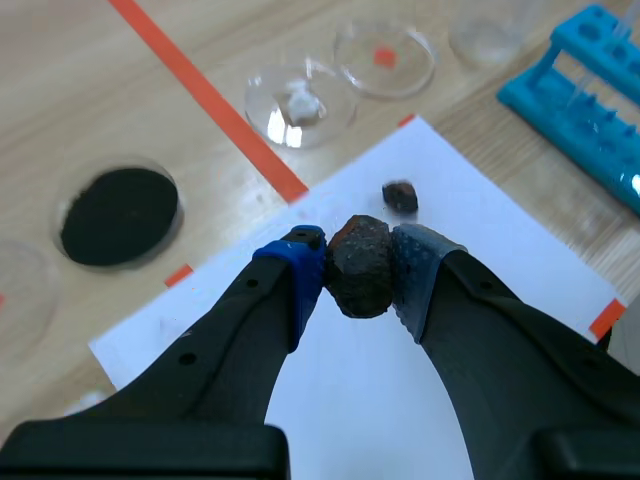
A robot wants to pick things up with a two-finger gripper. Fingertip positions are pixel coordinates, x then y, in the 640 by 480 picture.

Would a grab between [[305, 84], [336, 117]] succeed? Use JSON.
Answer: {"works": false, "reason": "slips"}

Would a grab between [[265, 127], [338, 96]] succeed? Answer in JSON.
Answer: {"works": false, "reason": "slips"}

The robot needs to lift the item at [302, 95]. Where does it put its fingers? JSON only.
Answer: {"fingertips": [[289, 93], [323, 125]]}

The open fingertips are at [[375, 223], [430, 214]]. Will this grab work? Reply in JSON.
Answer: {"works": false, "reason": "slips"}

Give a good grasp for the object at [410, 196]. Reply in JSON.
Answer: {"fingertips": [[372, 215], [424, 187]]}

